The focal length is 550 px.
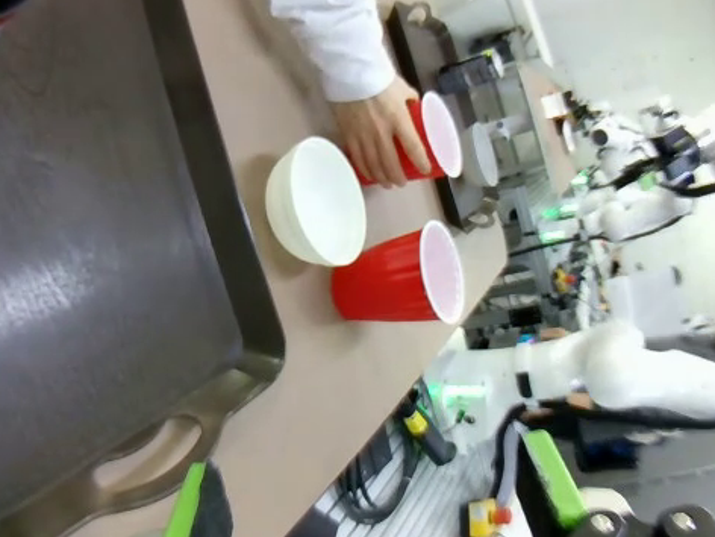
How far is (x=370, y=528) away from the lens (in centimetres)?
77.4

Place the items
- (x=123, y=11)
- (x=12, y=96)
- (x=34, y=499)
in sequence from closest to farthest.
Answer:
(x=34, y=499), (x=12, y=96), (x=123, y=11)

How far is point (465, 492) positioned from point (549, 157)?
1.707 m

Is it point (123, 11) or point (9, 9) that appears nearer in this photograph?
point (9, 9)

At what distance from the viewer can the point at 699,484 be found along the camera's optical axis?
10.257 feet

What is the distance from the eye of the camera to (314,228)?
1.474 ft

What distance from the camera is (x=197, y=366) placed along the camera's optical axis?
1.196 ft

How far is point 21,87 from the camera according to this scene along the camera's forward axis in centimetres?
26.7

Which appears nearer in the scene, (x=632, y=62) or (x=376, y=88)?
(x=376, y=88)

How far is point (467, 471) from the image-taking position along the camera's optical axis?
112.5 centimetres

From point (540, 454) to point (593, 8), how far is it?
4604 mm

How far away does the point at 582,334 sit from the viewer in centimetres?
97.8

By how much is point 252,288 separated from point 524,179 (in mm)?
2449

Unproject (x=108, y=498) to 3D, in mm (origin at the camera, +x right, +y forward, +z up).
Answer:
(-134, 259, -126)

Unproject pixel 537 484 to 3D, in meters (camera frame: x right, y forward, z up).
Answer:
(0.044, 0.122, -0.053)

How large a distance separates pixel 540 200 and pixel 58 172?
2587 mm

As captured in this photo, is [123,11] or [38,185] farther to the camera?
[123,11]

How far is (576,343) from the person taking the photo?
0.970m

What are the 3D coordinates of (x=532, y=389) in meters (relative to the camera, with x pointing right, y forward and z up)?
(0.331, 0.991, -0.229)

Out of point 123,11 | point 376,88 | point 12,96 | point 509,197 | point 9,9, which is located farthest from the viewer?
point 509,197

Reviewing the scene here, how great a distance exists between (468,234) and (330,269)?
485 millimetres

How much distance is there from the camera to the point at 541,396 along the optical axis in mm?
988

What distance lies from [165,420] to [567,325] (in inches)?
102.38
